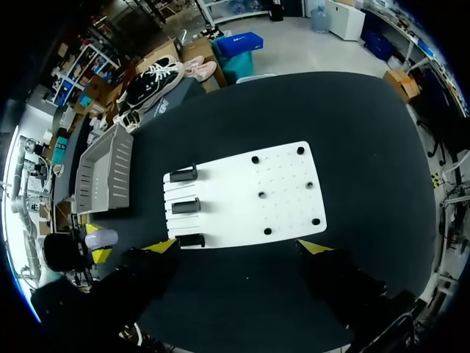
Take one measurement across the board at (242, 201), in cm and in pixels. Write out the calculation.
Real span ≈ 15.9 cm
Endpoints: (233, 155), (251, 244)
Span in the image = √((251 − 233)² + (244 − 155)²) = 91 px
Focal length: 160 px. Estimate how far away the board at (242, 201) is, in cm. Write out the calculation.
Distance = focal length × real span / span in the image = 160 × 15.9 / 91 = 28.0 cm
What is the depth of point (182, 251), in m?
0.282
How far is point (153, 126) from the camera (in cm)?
36.6
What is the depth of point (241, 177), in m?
0.269
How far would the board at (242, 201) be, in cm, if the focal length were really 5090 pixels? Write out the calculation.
Distance = focal length × real span / span in the image = 5090 × 15.9 / 91 = 889.4 cm
